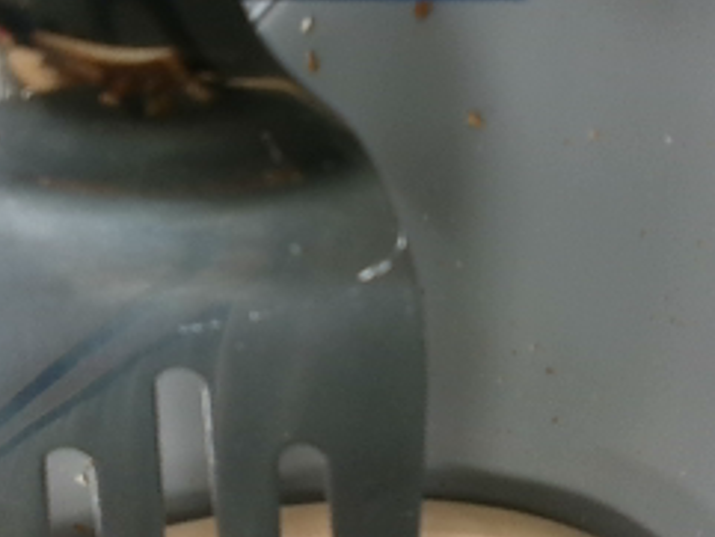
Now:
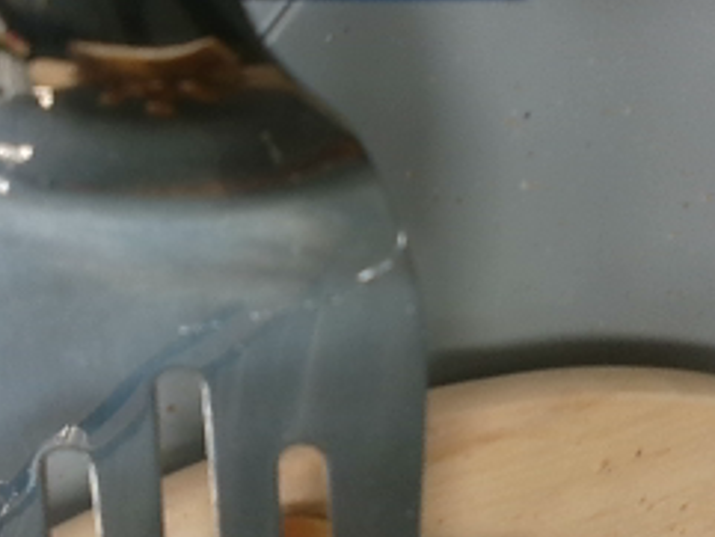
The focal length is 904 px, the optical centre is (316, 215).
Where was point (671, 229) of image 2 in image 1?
[511, 379]
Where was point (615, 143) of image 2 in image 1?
[458, 297]
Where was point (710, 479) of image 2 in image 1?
out of view
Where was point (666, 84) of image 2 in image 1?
[507, 248]
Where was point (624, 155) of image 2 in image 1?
[466, 309]
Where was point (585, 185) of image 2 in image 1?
[429, 333]
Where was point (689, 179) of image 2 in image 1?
[528, 335]
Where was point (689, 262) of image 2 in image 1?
[527, 410]
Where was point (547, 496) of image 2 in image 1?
out of view
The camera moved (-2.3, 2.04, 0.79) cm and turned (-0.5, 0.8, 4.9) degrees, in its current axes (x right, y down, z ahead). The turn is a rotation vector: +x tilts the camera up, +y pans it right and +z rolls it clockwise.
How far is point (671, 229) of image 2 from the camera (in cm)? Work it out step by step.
Same point in image 1: (511, 379)
Lens distortion: small
With the camera's turn undone = (511, 379) rotated by (0.5, -0.8, -4.9) degrees = (510, 354)
Shift in x = 510 - 671 = -161 px
Pixels from centre = 510 - 316 = 194 px
Depth = (focal length * move right - pixels from centre * move ahead) / shift = (904 * (-2.3) - 194 * 0.79) / (-161) = (-2079.2 - 153.26) / (-161) = -2232.46 / (-161) = 13.9 cm
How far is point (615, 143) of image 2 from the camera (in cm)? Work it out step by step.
Same point in image 1: (458, 297)
Lens distortion: small
With the camera's turn undone = (458, 297) rotated by (0.5, -0.8, -4.9) degrees = (451, 277)
Shift in x = 451 - 615 = -164 px
Pixels from centre = 451 - 316 = 135 px
Depth = (focal length * move right - pixels from centre * move ahead) / shift = (904 * (-2.3) - 135 * 0.79) / (-164) = (-2079.2 - 106.65) / (-164) = -2185.85 / (-164) = 13.3 cm
